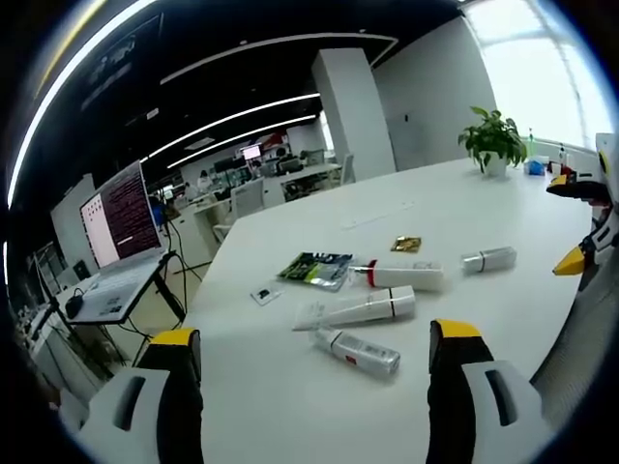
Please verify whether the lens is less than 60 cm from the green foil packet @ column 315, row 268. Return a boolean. true
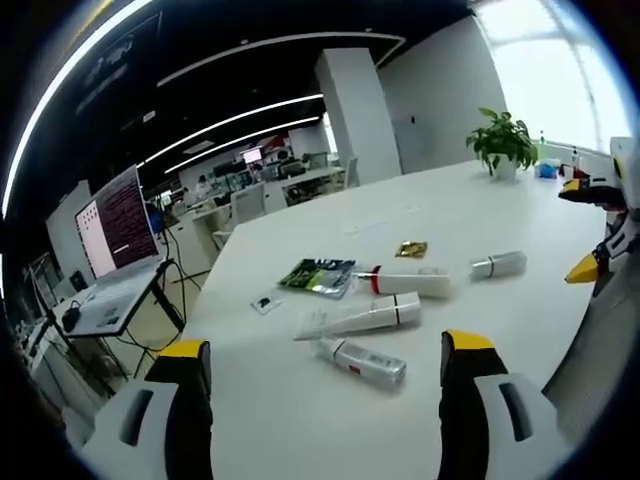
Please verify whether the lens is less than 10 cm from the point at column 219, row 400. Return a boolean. false
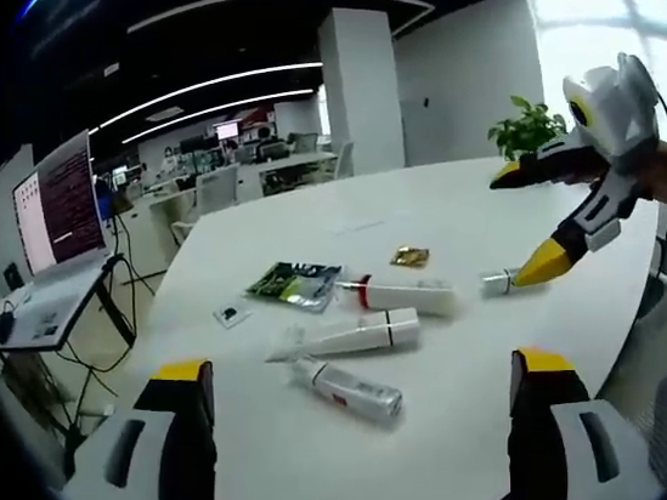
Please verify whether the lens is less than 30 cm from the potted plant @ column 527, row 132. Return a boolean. false
